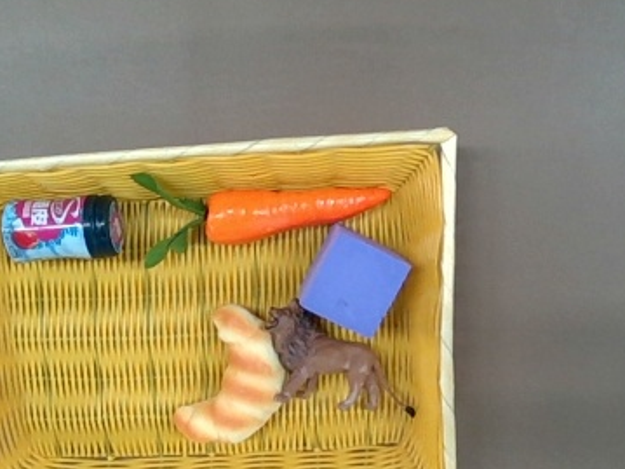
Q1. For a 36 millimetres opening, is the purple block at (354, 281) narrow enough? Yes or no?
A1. No.

